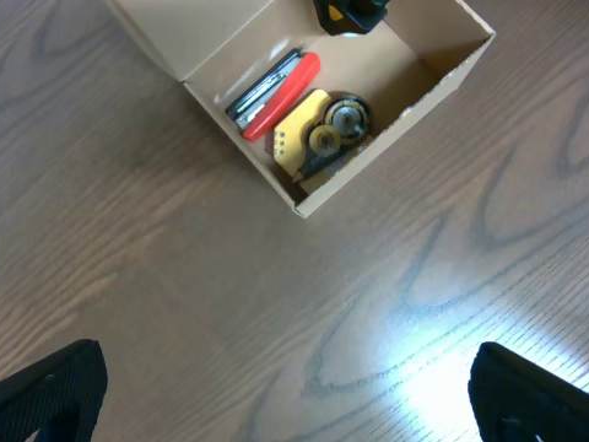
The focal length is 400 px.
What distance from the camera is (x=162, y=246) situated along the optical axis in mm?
404

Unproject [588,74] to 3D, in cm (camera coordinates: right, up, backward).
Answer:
(26.9, 13.4, -36.9)

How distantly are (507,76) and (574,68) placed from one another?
5.9 cm

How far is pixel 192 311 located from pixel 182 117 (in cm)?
19.9

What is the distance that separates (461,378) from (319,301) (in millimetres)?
145

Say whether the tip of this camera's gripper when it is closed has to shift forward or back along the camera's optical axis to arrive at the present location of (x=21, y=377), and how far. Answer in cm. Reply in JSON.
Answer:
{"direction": "back", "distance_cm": 2.4}

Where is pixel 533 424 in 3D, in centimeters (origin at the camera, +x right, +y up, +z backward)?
(4.3, -3.7, -7.3)

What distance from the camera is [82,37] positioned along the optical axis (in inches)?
17.03

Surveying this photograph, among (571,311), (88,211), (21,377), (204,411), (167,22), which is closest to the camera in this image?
(21,377)

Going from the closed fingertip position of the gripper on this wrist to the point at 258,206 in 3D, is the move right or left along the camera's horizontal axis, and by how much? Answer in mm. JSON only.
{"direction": "left", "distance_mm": 33}

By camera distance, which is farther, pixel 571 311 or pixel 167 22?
pixel 571 311

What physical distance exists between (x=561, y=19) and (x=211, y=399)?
1.613 feet

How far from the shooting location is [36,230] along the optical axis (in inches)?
16.64

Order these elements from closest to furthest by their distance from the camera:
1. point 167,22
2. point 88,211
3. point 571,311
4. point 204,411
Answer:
1. point 167,22
2. point 571,311
3. point 204,411
4. point 88,211

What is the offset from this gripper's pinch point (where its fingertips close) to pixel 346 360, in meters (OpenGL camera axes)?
(0.052, -0.097, -0.281)

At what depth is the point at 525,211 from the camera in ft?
1.203

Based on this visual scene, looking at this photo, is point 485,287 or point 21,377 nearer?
point 21,377

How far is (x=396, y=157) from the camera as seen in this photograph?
384 mm

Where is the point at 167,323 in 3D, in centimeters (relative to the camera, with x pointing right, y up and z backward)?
(-12.8, -10.3, -39.8)

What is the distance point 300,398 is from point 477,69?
355 mm

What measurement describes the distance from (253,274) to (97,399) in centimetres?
30.0

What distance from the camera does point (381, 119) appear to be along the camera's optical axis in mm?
385

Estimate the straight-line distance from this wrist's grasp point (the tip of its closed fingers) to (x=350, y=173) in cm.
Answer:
24.4

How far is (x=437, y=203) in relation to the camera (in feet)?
1.235

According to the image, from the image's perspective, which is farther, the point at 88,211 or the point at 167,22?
the point at 88,211

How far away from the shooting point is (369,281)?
37.8 cm

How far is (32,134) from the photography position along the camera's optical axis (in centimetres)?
43.1
